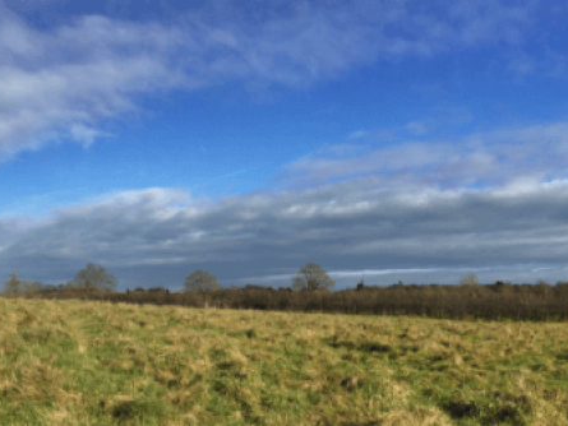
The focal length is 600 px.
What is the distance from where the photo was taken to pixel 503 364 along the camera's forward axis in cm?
1506

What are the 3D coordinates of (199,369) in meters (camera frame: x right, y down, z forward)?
(-1.74, 3.18, 12.04)

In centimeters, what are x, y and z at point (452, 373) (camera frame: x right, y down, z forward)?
(352, 342, 1318)

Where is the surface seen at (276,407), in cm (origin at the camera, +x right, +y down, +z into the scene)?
(-16, 322, 992)

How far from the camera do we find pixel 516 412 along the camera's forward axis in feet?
32.6

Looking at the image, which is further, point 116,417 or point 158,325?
point 158,325

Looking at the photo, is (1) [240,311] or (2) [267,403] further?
(1) [240,311]

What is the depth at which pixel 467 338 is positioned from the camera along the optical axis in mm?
20418

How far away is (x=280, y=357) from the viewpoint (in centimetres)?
1446

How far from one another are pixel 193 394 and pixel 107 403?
1.52 metres

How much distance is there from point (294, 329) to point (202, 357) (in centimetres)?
677

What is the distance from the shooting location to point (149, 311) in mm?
24387

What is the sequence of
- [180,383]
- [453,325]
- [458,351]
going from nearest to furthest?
[180,383] → [458,351] → [453,325]

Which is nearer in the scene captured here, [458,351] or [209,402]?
[209,402]

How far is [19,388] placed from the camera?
955cm

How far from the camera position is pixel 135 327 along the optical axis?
18343mm

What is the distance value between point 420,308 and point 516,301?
1113cm

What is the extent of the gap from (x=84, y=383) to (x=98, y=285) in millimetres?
62255

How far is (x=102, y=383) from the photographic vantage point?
10797 millimetres

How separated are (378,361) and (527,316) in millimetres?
59569

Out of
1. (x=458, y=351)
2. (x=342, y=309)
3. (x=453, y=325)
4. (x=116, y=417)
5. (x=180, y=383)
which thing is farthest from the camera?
(x=342, y=309)

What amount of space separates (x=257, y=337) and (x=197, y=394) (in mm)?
7811

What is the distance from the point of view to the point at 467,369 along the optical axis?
13733 millimetres
